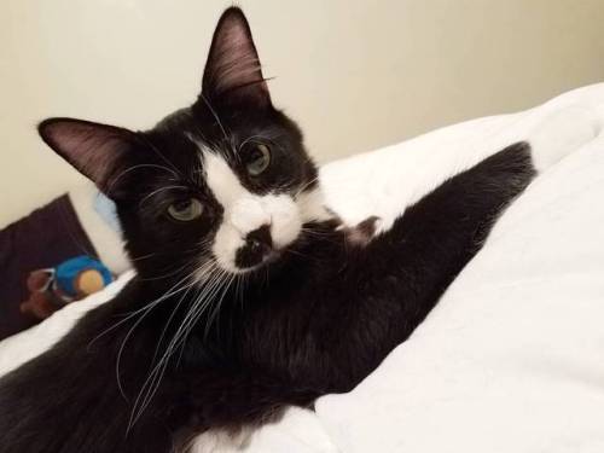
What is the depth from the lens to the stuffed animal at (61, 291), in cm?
54.3
